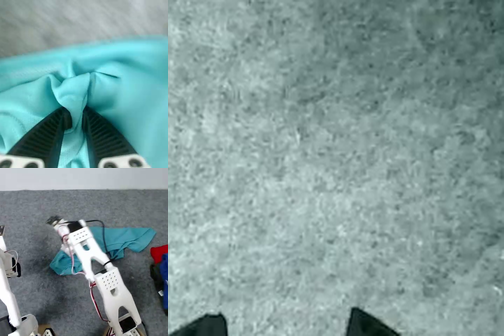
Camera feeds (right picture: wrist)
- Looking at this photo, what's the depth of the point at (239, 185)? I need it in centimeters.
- roughly 19.0 cm
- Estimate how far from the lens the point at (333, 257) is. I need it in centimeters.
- roughly 19.9 cm
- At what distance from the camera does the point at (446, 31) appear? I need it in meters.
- roughly 0.186 m
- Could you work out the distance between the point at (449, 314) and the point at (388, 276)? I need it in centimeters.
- roughly 2.2 cm
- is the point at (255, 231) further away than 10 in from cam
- no
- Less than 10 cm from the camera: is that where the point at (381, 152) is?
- no
